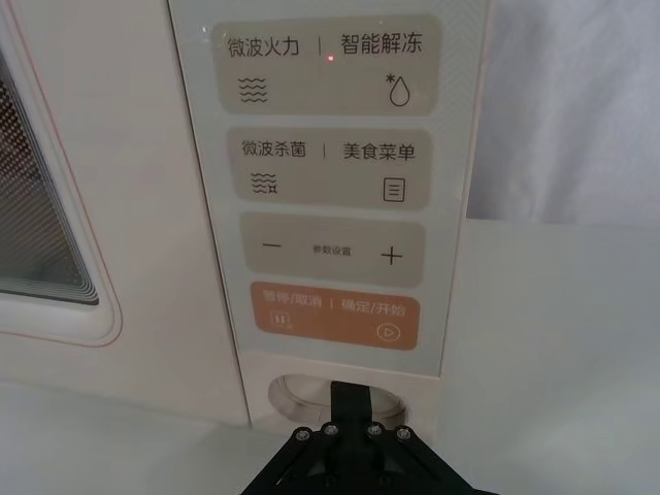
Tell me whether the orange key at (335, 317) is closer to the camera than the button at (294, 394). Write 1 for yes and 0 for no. 1
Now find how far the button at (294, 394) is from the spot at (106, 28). 14.1 centimetres
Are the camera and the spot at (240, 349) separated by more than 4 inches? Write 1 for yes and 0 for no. 1
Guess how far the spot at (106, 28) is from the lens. 11.0 centimetres
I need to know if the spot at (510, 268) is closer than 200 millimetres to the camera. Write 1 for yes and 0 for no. 0
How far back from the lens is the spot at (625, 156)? 41.9 centimetres
